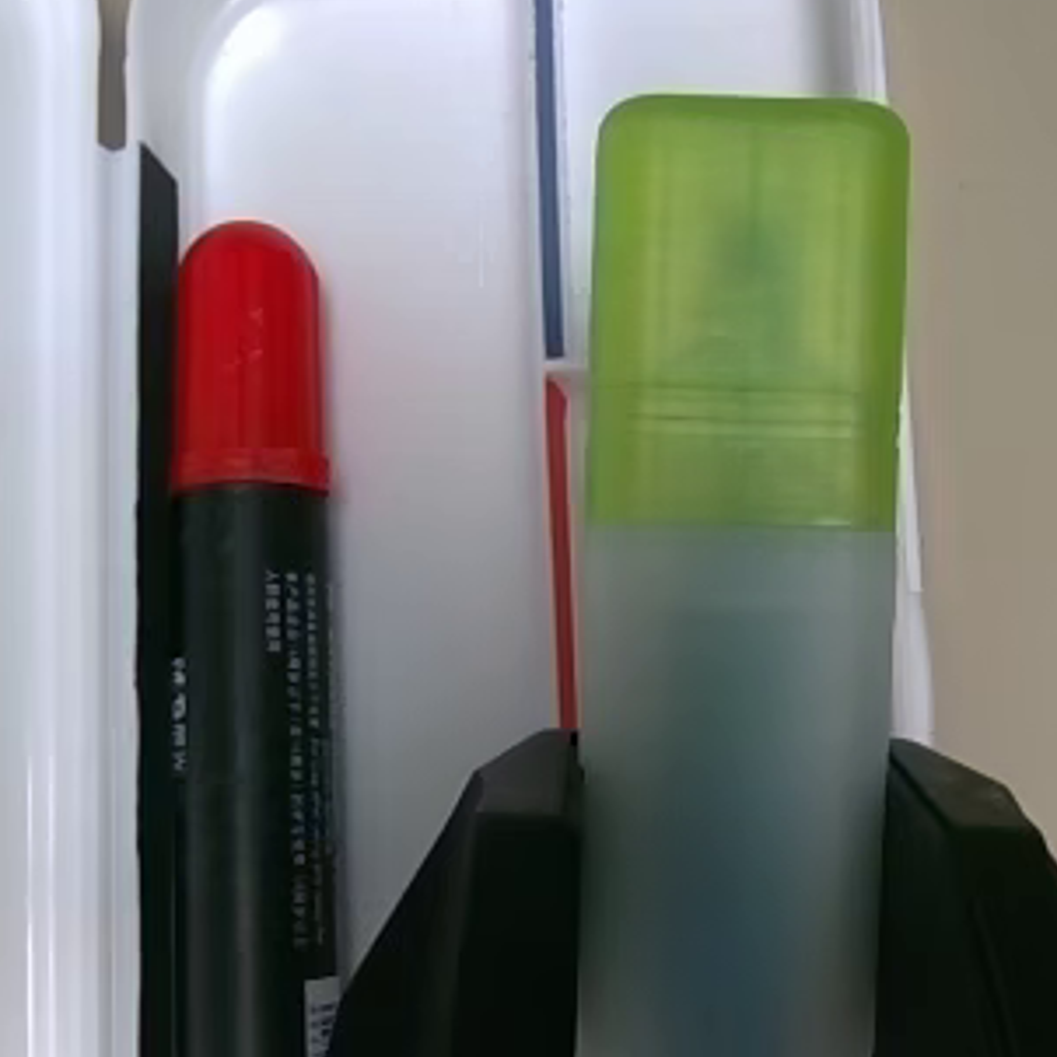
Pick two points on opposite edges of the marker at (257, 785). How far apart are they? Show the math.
Actual size ≈ 1.6 cm
Endpoints: (185, 786), (332, 784)
Size in pixels = √((332 − 185)² + (786 − 784)²) = 147 px
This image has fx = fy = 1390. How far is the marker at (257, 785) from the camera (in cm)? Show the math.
Depth = focal length × actual size ÷ size in pixels = 1390 × 1.6 ÷ 147 = 15.1 cm
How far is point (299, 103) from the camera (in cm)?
16.7
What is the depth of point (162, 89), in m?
0.166
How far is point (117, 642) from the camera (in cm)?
15.3
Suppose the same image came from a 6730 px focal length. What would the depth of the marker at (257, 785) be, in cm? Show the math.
Depth = focal length × actual size ÷ size in pixels = 6730 × 1.6 ÷ 147 = 73.3 cm
